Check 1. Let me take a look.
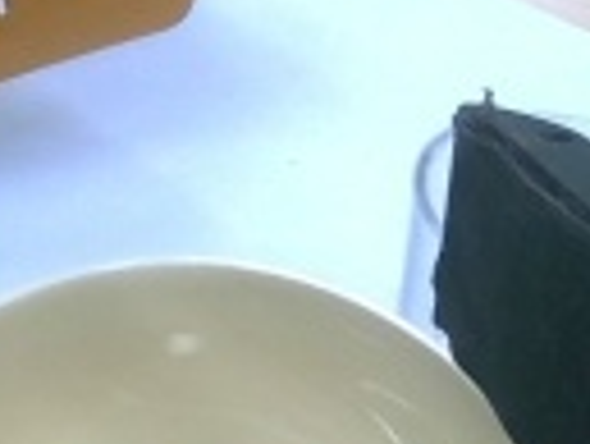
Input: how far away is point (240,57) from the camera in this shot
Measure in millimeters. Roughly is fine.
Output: 454
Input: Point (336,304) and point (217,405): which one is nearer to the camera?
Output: point (336,304)
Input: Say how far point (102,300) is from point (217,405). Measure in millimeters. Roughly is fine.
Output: 34
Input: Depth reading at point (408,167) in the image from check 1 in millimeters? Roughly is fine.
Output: 405
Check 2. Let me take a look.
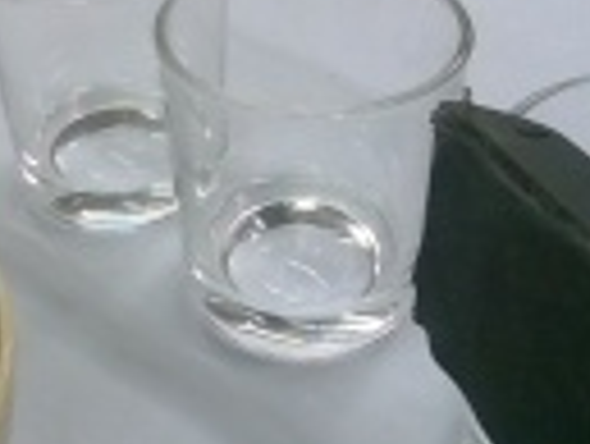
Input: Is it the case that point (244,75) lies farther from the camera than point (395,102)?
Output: yes
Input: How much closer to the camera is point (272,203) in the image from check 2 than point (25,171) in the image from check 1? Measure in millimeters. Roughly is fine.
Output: 149
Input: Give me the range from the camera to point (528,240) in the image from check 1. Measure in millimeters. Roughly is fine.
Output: 91
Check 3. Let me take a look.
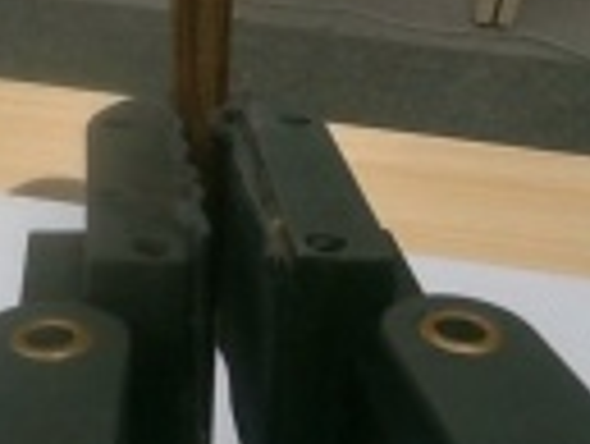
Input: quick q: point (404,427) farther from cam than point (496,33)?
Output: no
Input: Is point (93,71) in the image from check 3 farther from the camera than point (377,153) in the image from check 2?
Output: yes
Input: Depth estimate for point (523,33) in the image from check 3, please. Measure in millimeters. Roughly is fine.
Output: 1714
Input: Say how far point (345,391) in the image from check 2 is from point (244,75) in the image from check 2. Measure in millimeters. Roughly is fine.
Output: 87
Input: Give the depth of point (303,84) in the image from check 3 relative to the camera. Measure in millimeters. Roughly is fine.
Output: 1550
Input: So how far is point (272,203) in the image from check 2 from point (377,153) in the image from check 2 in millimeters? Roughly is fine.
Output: 27
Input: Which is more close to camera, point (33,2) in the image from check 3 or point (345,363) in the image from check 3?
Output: point (345,363) in the image from check 3
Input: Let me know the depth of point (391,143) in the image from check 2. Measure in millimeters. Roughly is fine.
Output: 221
